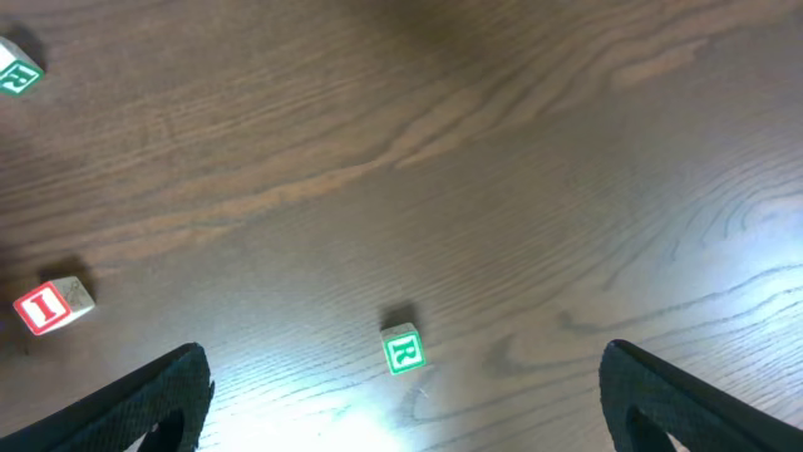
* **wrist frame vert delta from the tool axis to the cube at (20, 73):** Up by 0.048 m
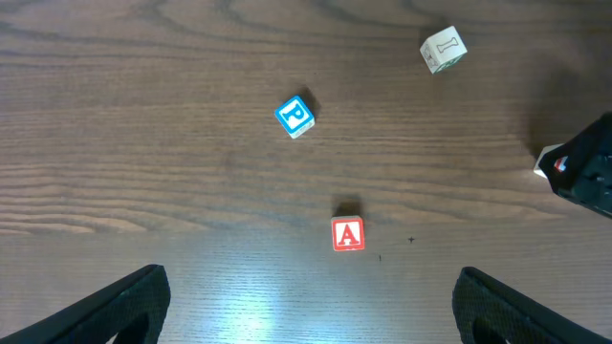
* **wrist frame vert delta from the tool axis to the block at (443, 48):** Up by 0.048 m
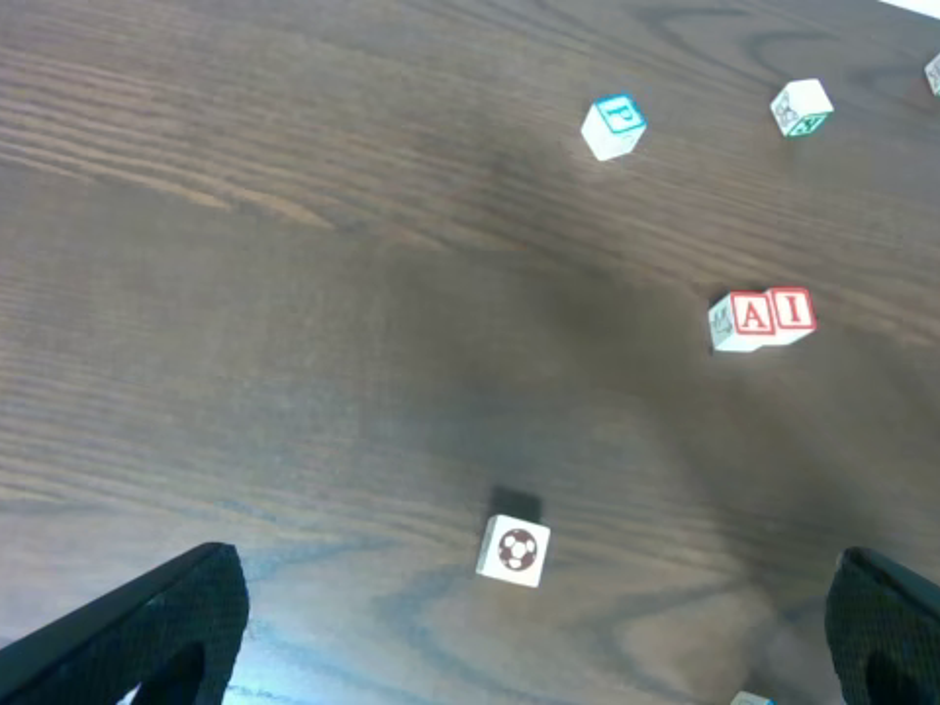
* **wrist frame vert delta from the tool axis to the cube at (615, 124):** Up by 0.022 m
